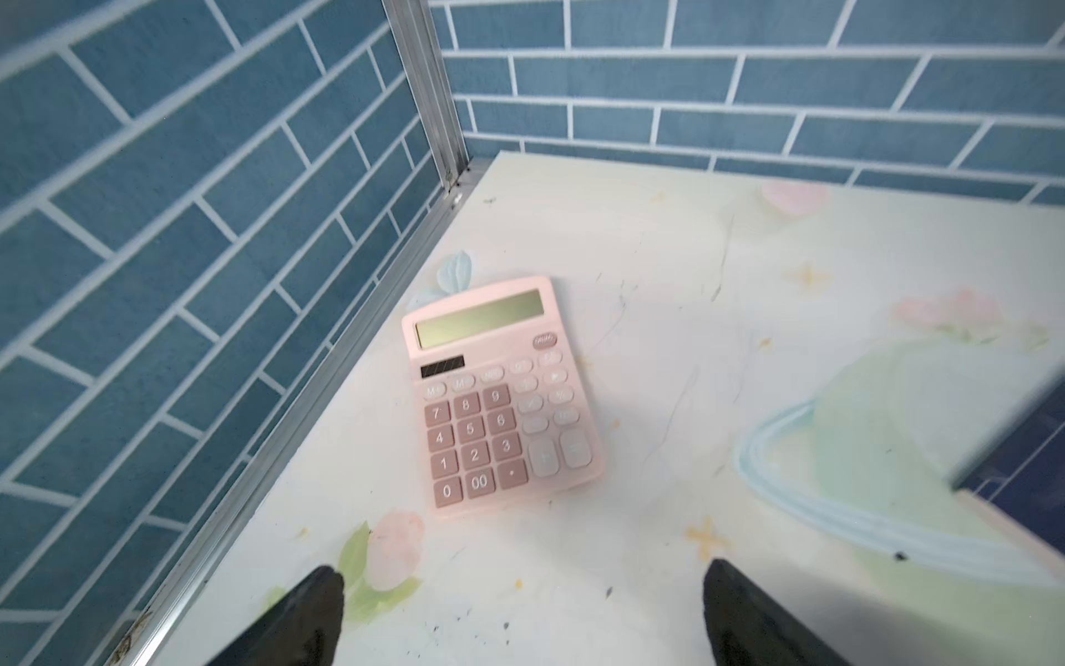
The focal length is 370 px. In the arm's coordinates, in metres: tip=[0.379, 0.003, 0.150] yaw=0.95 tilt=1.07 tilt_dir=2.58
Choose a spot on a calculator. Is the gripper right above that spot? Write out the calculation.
Calculator: at (508, 438)
Going straight down, the gripper lands at: (551, 591)
Gap right in the picture ≈ -0.024 m
Gap up in the picture ≈ 0.078 m
Picture right, in the arm's axes = (cos(yaw), sin(yaw)) = (cos(0.95), sin(0.95)) = (0.582, 0.813)
Picture up, in the arm's axes = (-sin(yaw), cos(yaw)) = (-0.813, 0.582)
Move = gap right × picture right + gap up × picture up = -0.024 × (0.582, 0.813) + 0.078 × (-0.813, 0.582) = (-0.077, 0.026) m
New position = tip + move = (0.379, 0.003) + (-0.077, 0.026) = (0.302, 0.029) m
Length of the move = √((-0.077)² + 0.026²) = 0.081 m
Lined up (within 0.02 m)? 0.081 ≥ 0.02, so no
